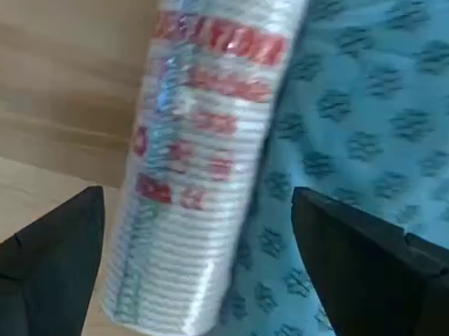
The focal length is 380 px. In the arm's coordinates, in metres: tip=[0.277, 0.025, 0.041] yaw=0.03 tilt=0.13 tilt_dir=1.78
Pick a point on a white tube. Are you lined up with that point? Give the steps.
White tube: at (219, 114)
Going straight down, the gripper lands at: (203, 185)
Gap right in the picture ≈ 0.005 m
Gap up in the picture ≈ 0.023 m
Picture right, in the arm's axes = (cos(yaw), sin(yaw)) = (cos(0.03), sin(0.03)) = (1.000, 0.030)
Picture up, in the arm's axes = (-sin(yaw), cos(yaw)) = (-0.030, 1.000)
Move = gap right · picture right + gap up · picture up = 0.005 · (1.000, 0.030) + 0.023 · (-0.030, 1.000) = (0.004, 0.023) m
Goal = tip + move = (0.277, 0.025) + (0.004, 0.023) = (0.281, 0.048) m
Length of the move = √(0.004² + 0.023²) = 0.023 m
Lined up (within 0.02 m)? 0.023 ≥ 0.02, so no
